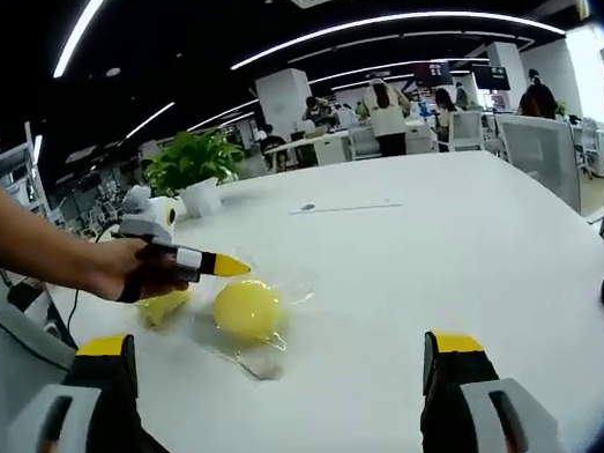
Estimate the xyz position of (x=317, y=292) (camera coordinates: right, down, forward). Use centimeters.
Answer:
(2.1, 9.0, 32.2)

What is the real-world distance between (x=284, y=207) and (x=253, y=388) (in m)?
0.558

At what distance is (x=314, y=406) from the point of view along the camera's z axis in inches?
6.67

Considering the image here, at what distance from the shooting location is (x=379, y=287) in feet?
0.984

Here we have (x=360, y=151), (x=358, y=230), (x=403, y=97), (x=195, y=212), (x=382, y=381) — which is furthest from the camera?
(x=360, y=151)

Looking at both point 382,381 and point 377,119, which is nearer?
point 382,381

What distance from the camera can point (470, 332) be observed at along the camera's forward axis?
18.7 cm

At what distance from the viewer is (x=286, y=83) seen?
4.784 m

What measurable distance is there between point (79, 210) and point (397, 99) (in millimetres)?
6592

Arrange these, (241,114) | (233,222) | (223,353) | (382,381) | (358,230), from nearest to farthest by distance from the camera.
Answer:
1. (382,381)
2. (223,353)
3. (358,230)
4. (233,222)
5. (241,114)

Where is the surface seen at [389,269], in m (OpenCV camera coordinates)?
(0.124, 0.060, 0.325)

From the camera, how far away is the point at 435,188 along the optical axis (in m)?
0.559

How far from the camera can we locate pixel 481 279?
0.246 m

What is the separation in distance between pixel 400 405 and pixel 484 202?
1.512ft

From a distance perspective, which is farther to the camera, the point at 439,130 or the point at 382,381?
the point at 439,130

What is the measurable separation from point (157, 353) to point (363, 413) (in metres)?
0.269

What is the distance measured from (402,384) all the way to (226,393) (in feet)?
0.550

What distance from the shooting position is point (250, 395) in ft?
0.620

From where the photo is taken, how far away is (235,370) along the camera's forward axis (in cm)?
22.2

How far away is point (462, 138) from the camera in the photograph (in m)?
1.946

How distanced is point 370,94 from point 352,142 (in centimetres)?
80.1

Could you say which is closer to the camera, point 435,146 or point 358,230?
point 358,230

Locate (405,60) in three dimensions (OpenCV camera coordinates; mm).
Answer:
(2616, -3989, 4514)
